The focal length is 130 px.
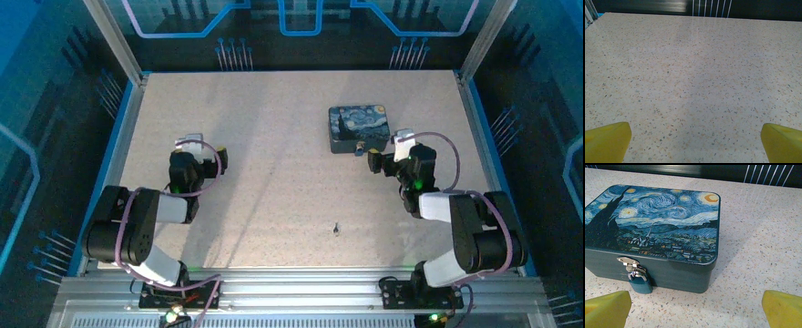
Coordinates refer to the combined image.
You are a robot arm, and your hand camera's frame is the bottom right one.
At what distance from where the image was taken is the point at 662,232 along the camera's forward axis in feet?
0.467

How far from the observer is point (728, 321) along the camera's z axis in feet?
0.509

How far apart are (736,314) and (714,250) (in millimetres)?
91

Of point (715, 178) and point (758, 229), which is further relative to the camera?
point (715, 178)

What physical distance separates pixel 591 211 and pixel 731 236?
21.4 centimetres

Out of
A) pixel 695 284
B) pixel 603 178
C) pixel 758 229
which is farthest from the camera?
pixel 603 178

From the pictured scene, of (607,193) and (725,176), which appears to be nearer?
(607,193)

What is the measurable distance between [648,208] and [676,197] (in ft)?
0.141

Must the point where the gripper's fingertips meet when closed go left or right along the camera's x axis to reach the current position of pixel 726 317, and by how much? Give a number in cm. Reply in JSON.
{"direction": "right", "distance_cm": 3.7}

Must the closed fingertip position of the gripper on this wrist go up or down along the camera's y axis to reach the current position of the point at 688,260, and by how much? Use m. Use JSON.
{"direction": "up", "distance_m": 0.024}

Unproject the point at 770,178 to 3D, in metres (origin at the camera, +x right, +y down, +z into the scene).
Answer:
(0.221, -0.200, 0.377)

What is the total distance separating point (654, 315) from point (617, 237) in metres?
0.100

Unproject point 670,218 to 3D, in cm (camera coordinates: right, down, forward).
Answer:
(-2.7, -3.5, 15.7)

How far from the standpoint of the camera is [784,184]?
0.384m

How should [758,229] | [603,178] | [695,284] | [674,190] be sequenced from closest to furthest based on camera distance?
[695,284], [674,190], [758,229], [603,178]

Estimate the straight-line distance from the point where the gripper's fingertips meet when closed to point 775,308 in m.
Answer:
0.050

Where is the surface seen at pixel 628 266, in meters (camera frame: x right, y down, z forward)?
(-0.071, 0.020, 0.142)

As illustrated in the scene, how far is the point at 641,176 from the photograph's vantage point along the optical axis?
409mm

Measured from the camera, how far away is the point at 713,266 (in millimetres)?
127

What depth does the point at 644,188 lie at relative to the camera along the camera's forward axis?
20.2 centimetres

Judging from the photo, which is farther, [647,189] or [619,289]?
[647,189]

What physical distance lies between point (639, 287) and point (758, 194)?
13.96 inches

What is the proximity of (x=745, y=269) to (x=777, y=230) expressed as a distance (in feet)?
0.396

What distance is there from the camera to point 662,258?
0.400ft

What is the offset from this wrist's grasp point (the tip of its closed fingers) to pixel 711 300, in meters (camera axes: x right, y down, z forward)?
(0.021, 0.033, 0.078)

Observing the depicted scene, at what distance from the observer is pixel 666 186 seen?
36.7 cm

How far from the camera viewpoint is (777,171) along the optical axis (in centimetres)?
36.2
